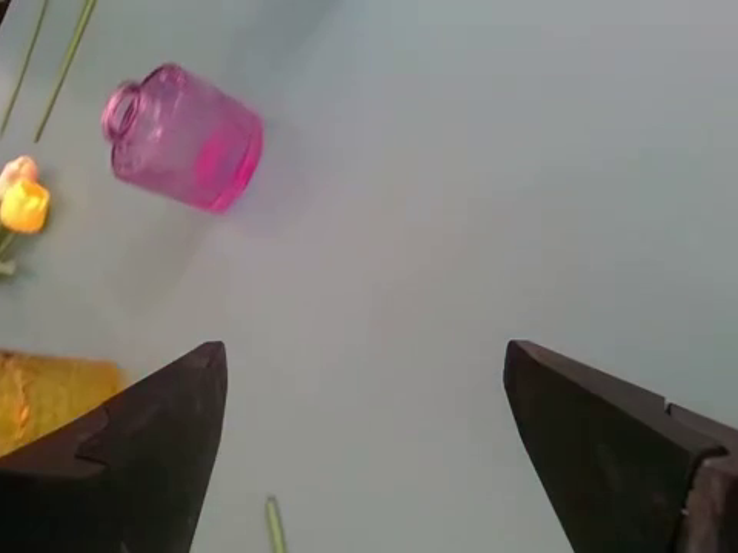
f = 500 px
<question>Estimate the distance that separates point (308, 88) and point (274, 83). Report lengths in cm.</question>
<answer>2.9cm</answer>
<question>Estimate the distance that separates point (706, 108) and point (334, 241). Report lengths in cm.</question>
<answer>17.1cm</answer>
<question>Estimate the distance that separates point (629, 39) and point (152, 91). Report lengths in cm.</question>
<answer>22.4cm</answer>
